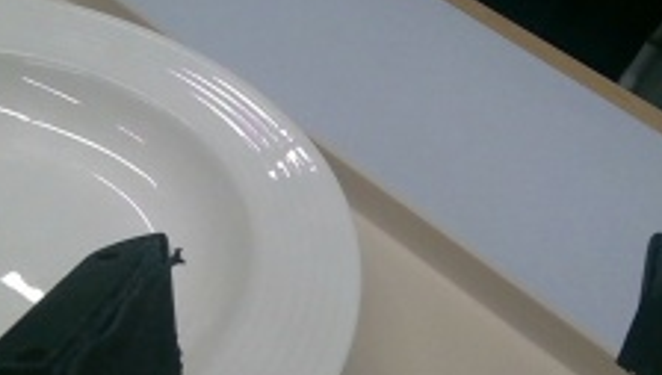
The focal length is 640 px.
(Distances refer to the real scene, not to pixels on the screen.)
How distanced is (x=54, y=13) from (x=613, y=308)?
0.800 ft

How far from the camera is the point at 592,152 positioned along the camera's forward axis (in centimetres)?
36.5

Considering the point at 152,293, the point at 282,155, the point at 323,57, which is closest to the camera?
the point at 152,293

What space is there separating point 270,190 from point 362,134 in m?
0.109

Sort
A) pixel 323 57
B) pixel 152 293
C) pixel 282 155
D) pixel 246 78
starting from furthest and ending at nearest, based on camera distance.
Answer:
pixel 323 57, pixel 246 78, pixel 282 155, pixel 152 293

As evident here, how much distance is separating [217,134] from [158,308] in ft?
0.455

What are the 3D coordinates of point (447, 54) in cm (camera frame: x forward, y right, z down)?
(40.7, 7.3, -8.3)

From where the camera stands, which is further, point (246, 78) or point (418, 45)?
point (418, 45)

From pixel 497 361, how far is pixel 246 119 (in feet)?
0.392

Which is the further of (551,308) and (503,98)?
(503,98)

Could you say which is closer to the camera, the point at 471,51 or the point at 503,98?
the point at 503,98

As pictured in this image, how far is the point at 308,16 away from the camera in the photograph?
38.6 centimetres

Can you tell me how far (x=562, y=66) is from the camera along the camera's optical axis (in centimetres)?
49.2

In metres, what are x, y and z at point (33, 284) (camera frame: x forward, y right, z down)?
(0.184, -0.085, 0.028)

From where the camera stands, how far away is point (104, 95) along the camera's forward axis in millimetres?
231

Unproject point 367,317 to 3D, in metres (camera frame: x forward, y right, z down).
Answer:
(0.213, 0.012, 0.044)

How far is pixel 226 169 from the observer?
210mm

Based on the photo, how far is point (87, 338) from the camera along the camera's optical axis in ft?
0.221

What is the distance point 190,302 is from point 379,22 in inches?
10.63

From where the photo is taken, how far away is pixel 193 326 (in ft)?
0.599

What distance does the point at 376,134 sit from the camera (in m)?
0.308

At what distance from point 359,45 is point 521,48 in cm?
14.0

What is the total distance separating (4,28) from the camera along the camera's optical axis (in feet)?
0.738
